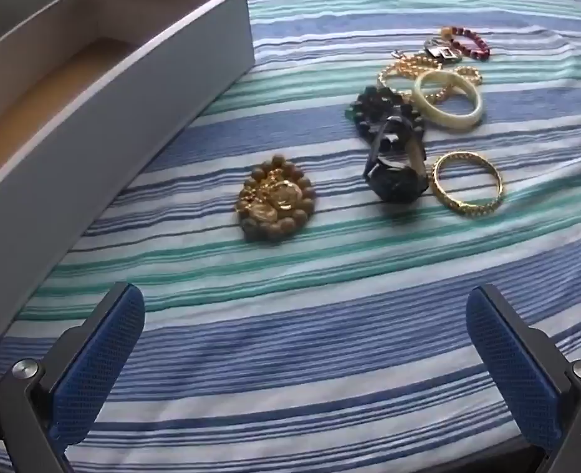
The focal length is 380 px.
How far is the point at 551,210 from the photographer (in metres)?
0.298

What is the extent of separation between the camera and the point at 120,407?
239mm

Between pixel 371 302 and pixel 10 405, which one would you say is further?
pixel 371 302

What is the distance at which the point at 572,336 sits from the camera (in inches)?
9.30

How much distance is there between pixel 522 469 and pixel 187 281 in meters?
0.304

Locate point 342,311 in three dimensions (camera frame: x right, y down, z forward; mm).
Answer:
(37, 54, 273)

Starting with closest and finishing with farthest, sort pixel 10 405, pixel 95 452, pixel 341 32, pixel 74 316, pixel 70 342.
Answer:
pixel 10 405 → pixel 70 342 → pixel 95 452 → pixel 74 316 → pixel 341 32

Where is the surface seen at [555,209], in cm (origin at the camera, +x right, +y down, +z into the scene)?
(24.6, -1.6, 29.8)

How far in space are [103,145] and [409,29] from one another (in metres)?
0.438

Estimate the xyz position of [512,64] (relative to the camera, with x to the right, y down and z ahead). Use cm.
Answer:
(30.3, -22.3, 42.1)

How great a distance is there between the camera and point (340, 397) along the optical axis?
0.240m

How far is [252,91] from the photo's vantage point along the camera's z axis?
0.417 m

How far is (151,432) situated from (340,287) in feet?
0.571

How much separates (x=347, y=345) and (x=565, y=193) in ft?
0.845

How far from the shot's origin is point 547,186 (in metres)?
0.310

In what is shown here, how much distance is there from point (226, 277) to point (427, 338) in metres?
0.156

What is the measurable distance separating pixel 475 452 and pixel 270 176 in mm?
275

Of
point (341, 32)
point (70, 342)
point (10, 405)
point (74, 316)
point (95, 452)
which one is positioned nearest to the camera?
point (10, 405)

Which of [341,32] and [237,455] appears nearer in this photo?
[237,455]

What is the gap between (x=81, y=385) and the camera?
7.6cm

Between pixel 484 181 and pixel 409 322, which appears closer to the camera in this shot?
pixel 409 322

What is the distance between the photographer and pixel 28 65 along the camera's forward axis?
1.473 ft

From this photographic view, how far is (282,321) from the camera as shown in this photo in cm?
27.2
